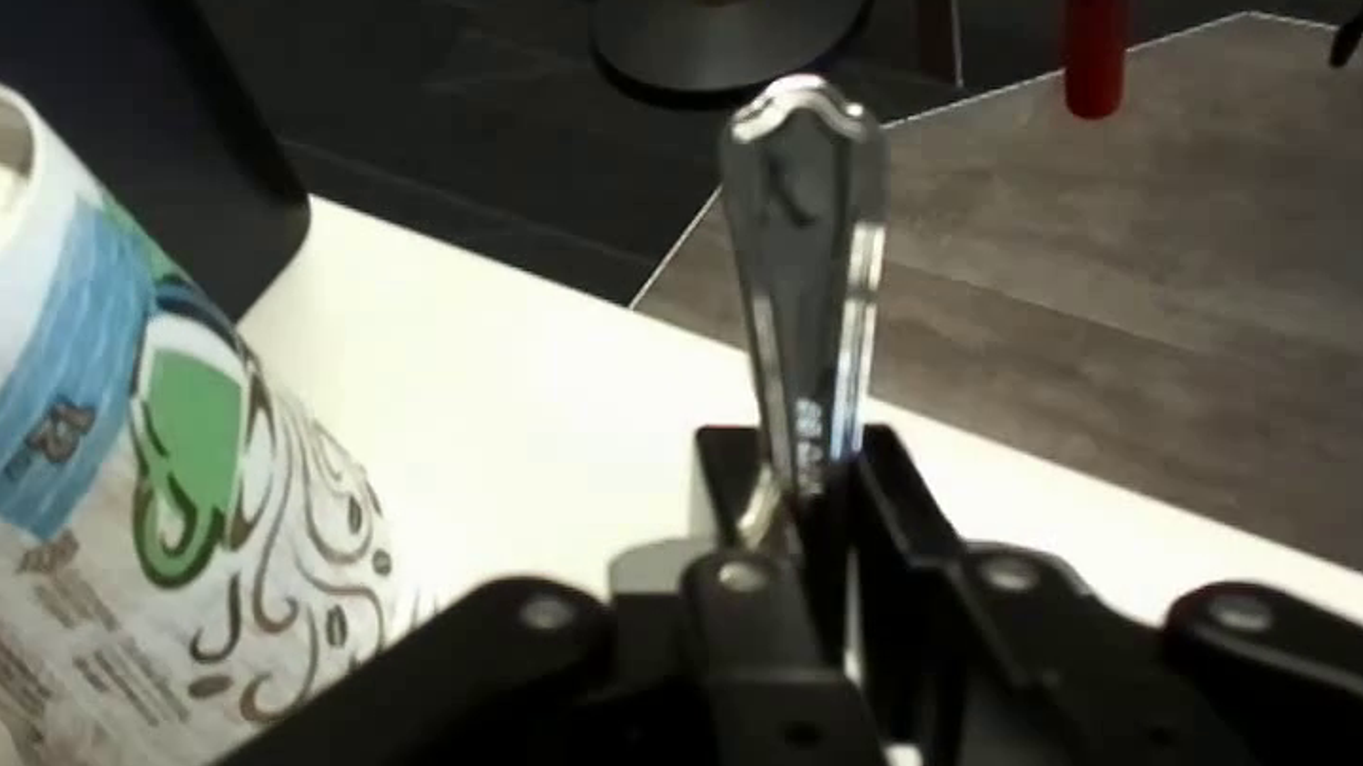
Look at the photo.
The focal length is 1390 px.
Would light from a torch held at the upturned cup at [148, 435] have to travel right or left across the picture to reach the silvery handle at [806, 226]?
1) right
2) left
1

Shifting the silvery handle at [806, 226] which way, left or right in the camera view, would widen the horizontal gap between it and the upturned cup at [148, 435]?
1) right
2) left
1

